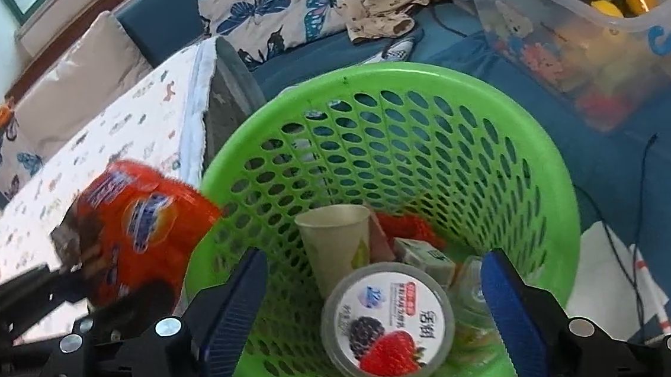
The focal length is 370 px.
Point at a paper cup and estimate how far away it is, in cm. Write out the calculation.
Position in the image: (333, 245)
Edges: (308, 257), (370, 236)
Size in pixels = √((370 − 308)² + (257 − 236)²) = 65 px
Real size ≈ 6.0 cm
Depth = focal length × real size / size in pixels = 370 × 6.0 / 65 = 34.2 cm
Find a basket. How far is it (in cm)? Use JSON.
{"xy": [520, 144], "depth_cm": 24.9}
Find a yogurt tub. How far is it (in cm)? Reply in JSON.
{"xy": [389, 325], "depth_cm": 22.8}
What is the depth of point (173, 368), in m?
0.060
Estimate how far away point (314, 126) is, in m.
0.329
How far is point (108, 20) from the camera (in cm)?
94.4
